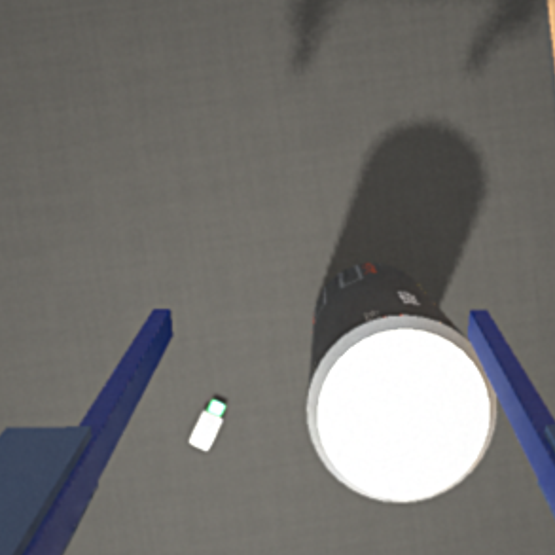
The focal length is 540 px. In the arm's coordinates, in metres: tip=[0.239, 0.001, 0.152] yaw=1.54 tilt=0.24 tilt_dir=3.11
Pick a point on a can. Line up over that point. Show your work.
Can: pixel (394, 389)
Where the gripper would land: (321, 249)
Gap right in the image ≈ 0.025 m
Gap up in the image ≈ -0.030 m
Image right, in the arm's axes = (cos(yaw), sin(yaw)) = (cos(1.54), sin(1.54)) = (0.031, 1.000)
Image up, in the arm's axes = (-sin(yaw), cos(yaw)) = (-1.000, 0.031)
Move = gap right × image right + gap up × image up = 0.025 × (0.031, 1.000) + (-0.030) × (-1.000, 0.031) = (0.031, 0.024) m
Goal = tip + move = (0.239, 0.001) + (0.031, 0.024) = (0.270, 0.025) m
Distance to move = √(0.031² + 0.024²) = 0.039 m
Lined up to begin with (within 0.02 m)? 0.039 ≥ 0.02, so no
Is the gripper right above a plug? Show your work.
Plug: pixel (209, 425)
Where the gripper would land: (321, 249)
Gap right in the image ≈ -0.061 m
Gap up in the image ≈ -0.097 m
Image right, in the arm's axes = (cos(yaw), sin(yaw)) = (cos(1.54), sin(1.54)) = (0.031, 1.000)
Image up, in the arm's axes = (-sin(yaw), cos(yaw)) = (-1.000, 0.031)
Move = gap right × image right + gap up × image up = -0.061 × (0.031, 1.000) + (-0.097) × (-1.000, 0.031) = (0.095, -0.064) m
Goal = tip + move = (0.239, 0.001) + (0.095, -0.064) = (0.334, -0.063) m
Distance to move = √(0.095² + (-0.064)²) = 0.115 m
Lined up (within 0.02 m)? 0.115 ≥ 0.02, so no
